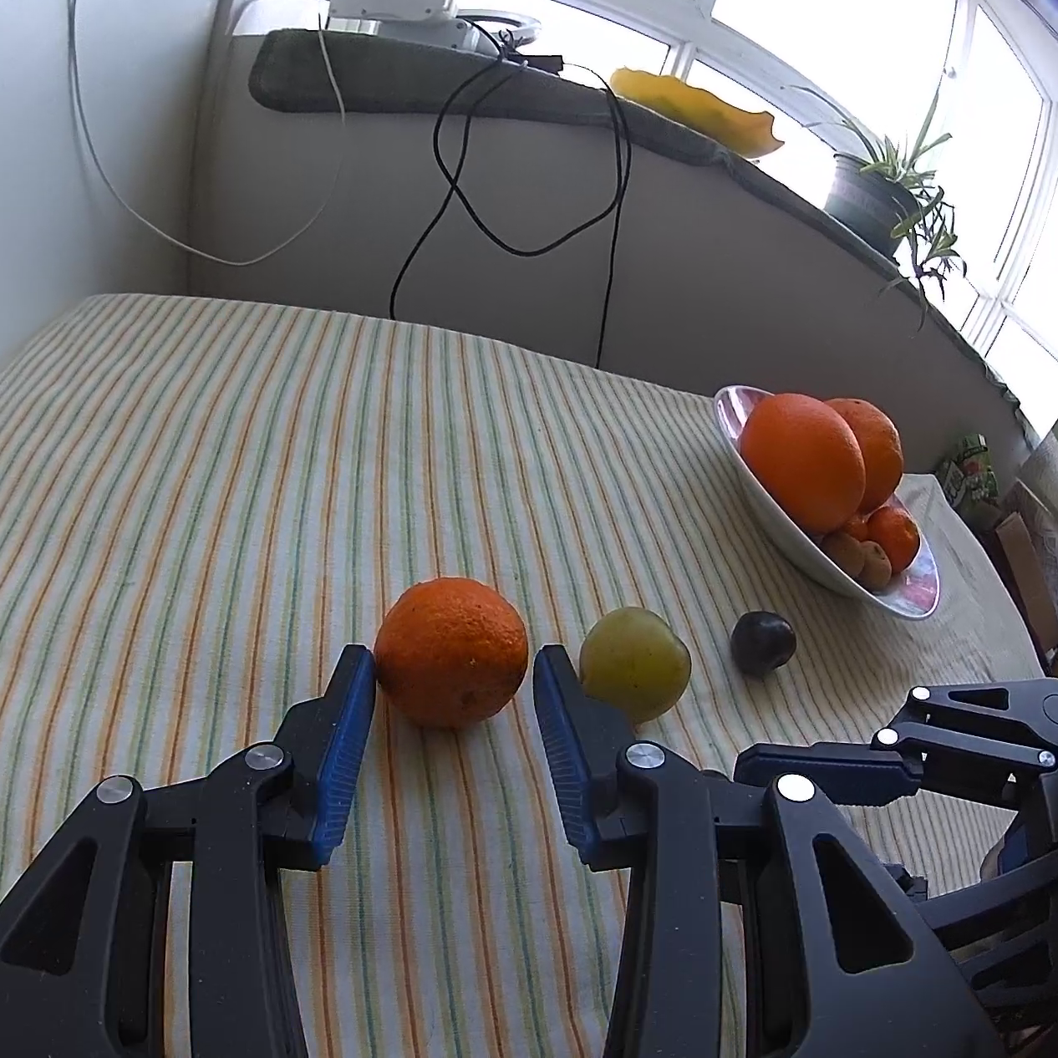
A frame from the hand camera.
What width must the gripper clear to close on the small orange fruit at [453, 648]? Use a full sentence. To grasp the small orange fruit at [453, 648], the gripper must open about 3.6 centimeters.
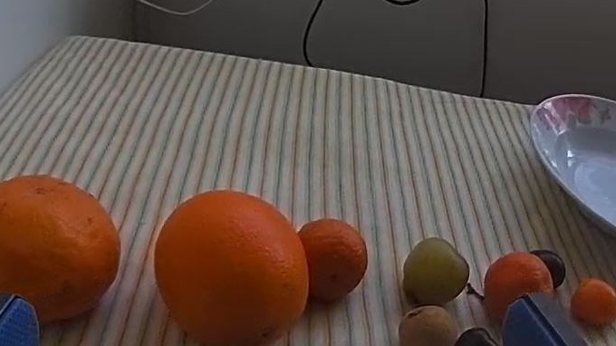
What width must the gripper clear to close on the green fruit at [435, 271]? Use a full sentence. To grasp the green fruit at [435, 271], the gripper must open about 3.2 centimeters.
